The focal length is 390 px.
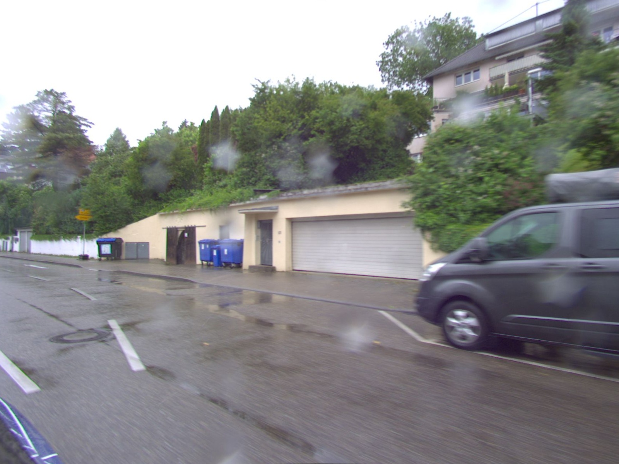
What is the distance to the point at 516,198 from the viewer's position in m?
8.99

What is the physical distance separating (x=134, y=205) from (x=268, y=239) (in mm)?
14859

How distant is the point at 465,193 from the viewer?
9591 millimetres

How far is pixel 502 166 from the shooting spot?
31.7 ft

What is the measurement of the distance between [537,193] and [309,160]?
41.1 ft

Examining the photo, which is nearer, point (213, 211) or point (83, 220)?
point (213, 211)

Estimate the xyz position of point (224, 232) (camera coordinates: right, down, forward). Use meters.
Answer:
(-4.31, 0.03, 19.94)

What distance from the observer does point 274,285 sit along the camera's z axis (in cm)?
1396

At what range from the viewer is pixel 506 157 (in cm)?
942

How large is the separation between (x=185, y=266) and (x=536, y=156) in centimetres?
1917

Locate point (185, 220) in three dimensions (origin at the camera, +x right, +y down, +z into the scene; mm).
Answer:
(-7364, -692, 23302)

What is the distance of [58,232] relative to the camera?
33087 mm

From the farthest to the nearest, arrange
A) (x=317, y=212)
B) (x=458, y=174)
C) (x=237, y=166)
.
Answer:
(x=237, y=166) > (x=317, y=212) > (x=458, y=174)

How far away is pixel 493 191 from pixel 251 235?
1088 centimetres

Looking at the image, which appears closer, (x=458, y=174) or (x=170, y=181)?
(x=458, y=174)

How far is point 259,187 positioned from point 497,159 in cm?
1236

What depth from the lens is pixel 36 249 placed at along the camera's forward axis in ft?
124

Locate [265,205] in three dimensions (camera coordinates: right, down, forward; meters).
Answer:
(-1.88, -1.10, 16.61)

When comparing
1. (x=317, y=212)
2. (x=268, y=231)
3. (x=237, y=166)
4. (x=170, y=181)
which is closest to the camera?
(x=317, y=212)

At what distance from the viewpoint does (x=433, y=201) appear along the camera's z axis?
979cm

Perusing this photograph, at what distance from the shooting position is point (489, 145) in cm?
1048

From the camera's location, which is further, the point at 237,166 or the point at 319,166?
the point at 237,166

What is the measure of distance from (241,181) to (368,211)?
31.0ft
